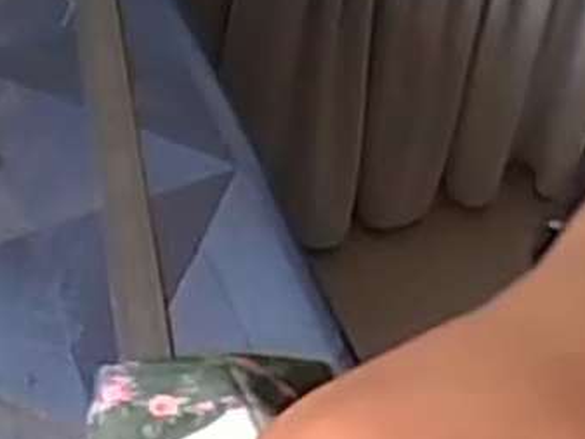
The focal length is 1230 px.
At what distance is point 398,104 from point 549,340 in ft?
3.845

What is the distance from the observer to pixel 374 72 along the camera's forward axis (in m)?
1.338

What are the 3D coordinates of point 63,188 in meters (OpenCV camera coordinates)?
(-0.126, -0.017, 0.668)

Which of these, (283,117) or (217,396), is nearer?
(217,396)

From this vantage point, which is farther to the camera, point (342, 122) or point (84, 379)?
point (342, 122)

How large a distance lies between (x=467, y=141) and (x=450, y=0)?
230 millimetres

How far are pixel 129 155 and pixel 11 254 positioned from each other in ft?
0.291

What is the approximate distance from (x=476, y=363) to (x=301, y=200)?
1243mm

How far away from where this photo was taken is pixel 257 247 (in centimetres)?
64.1

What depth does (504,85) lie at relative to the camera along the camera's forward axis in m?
1.397

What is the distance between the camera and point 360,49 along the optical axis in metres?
1.302

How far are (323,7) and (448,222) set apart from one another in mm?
387

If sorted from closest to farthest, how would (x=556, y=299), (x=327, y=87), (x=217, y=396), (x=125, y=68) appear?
(x=556, y=299)
(x=217, y=396)
(x=125, y=68)
(x=327, y=87)

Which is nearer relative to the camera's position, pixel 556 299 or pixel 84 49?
pixel 556 299

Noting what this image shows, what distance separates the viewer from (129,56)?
72.5 cm

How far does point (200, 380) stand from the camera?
1.264 feet

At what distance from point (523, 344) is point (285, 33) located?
1.065m

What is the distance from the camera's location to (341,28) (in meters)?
1.273

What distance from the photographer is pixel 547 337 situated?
0.222 meters

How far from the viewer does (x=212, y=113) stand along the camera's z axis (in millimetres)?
692

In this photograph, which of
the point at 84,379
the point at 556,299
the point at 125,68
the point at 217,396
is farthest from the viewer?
the point at 125,68

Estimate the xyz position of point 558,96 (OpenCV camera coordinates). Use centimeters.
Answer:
(29.5, -13.8, 142.2)

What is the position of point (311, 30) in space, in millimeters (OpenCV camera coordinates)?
(19, -193, 1267)
